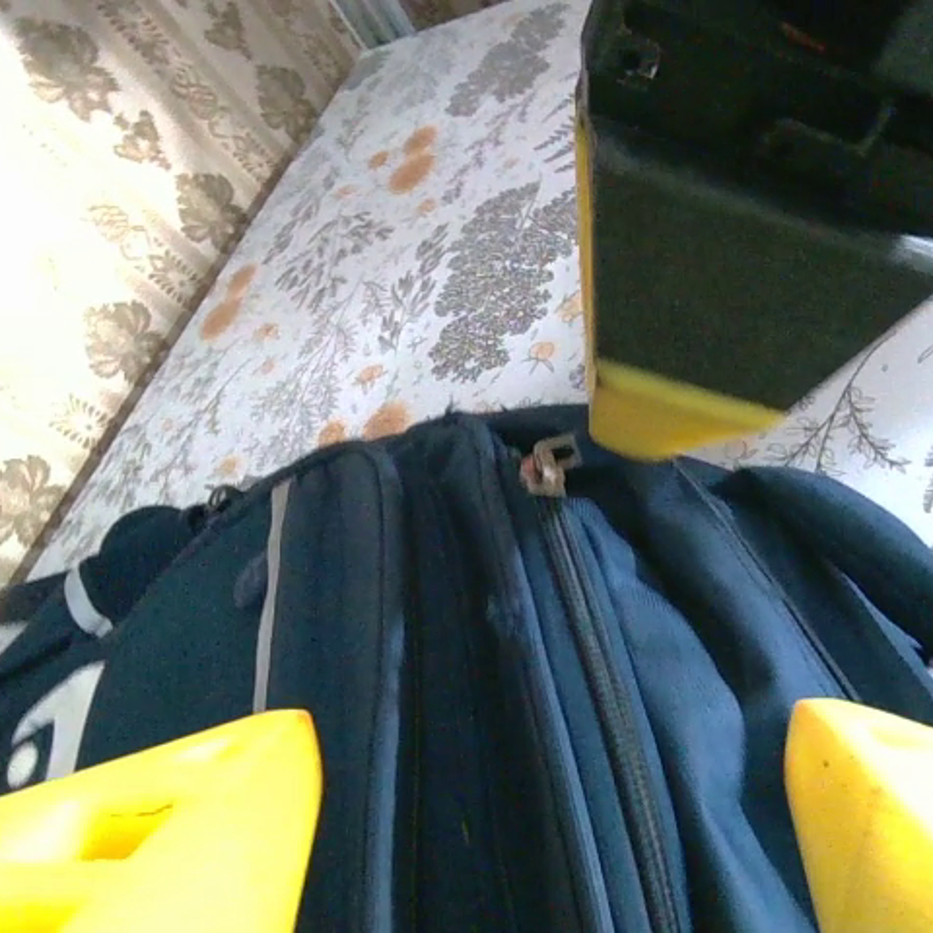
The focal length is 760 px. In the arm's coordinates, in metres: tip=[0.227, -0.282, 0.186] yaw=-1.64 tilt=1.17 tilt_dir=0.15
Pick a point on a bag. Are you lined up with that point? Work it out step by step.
Bag: at (551, 681)
Going straight down, the gripper lands at: (682, 828)
Offset right in the picture ≈ -0.019 m
Offset up in the picture ≈ 0.027 m
Picture right, in the arm's axes = (cos(yaw), sin(yaw)) = (cos(-1.64), sin(-1.64)) = (-0.069, -0.998)
Picture up, in the arm's axes = (-sin(yaw), cos(yaw)) = (0.998, -0.069)
Move = offset right * picture right + offset up * picture up = -0.019 * (-0.069, -0.998) + 0.027 * (0.998, -0.069) = (0.028, 0.017) m
New position = tip + move = (0.227, -0.282) + (0.028, 0.017) = (0.255, -0.265) m
Distance to move = sqrt(0.028^2 + 0.017^2) = 0.033 m
Lined up (within 0.02 m)? 0.033 >= 0.02, so no
